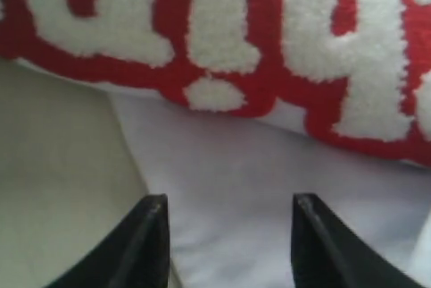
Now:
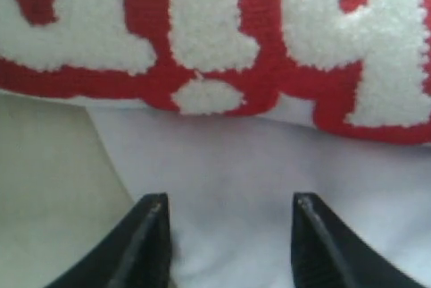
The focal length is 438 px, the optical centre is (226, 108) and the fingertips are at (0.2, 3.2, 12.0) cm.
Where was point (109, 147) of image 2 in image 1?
[126, 130]
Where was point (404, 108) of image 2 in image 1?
[383, 124]
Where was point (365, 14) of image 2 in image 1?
[352, 39]
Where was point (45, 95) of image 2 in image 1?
[78, 78]
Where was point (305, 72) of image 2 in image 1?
[298, 82]
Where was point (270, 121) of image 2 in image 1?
[268, 125]
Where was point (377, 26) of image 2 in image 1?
[362, 50]
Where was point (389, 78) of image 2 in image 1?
[371, 96]
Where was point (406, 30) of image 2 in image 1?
[387, 57]
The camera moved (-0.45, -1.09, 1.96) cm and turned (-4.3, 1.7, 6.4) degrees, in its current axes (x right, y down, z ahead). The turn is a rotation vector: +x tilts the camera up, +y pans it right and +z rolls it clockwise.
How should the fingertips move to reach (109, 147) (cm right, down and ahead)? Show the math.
In image 1: (126, 130)
Lens distortion: small
Corrected for the turn = (126, 130) rotated by (4.3, -1.7, -6.4) degrees = (114, 109)
Disparity in y = 109 - 147 = -38 px
Pixels from centre = 109 - 108 = 1 px
Depth = (focal length × move down - pixels from centre × move ahead) / disparity = (438 × (-1.09) - 1 × 1.96) / (-38) = (-477.42 - 1.96) / (-38) = -479.38 / (-38) = 12.6 cm
Right of the camera = (x - centre x) × depth / focal length = (109 - 226) × 12.6 / 438 = -3.4 cm
Down from the camera = (y - centre y) × depth / focal length = (147 - 108) × 12.6 / 438 = 1.1 cm
Offset = (right, down, depth) - fingertips = (-3.4, 1.1, 12.6) - (0.2, 3.2, 12.0) = (-3.6, -2.1, 0.6) cm
If I closed now, would that point be between the fingertips? maybe
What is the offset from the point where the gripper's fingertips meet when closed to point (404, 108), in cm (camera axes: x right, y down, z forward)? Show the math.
In image 1: (383, 124)
Lens distortion: small
Corrected for the turn = (383, 124) rotated by (4.3, -1.7, -6.4) degrees = (368, 74)
Disparity in x = 368 - 404 = -36 px
Pixels from centre = 368 - 226 = 142 px
Depth = (focal length × move right - pixels from centre × move ahead) / disparity = (438 × (-0.45) - 142 × 1.96) / (-36) = (-197.1 - 278.32) / (-36) = -475.42 / (-36) = 13.2 cm
Right of the camera = (x - centre x) × depth / focal length = (404 - 226) × 13.2 / 438 = 5.4 cm
Down from the camera = (y - centre y) × depth / focal length = (108 - 108) × 13.2 / 438 = 0.0 cm
Offset = (right, down, depth) - fingertips = (5.4, 0.0, 13.2) - (0.2, 3.2, 12.0) = (5.2, -3.2, 1.2) cm
If I closed now, would that point be between the fingertips? no
